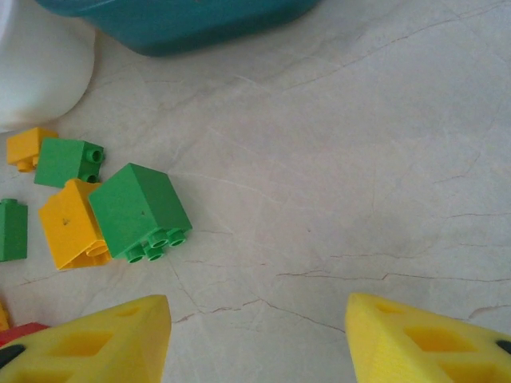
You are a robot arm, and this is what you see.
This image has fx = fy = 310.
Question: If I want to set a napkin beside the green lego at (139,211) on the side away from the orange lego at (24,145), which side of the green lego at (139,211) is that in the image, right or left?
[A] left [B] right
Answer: B

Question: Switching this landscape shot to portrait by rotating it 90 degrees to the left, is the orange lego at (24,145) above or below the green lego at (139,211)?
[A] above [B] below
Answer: B

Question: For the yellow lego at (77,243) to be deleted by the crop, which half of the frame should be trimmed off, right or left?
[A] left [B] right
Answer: A

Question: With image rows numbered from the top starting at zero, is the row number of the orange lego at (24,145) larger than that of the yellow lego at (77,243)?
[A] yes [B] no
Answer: B

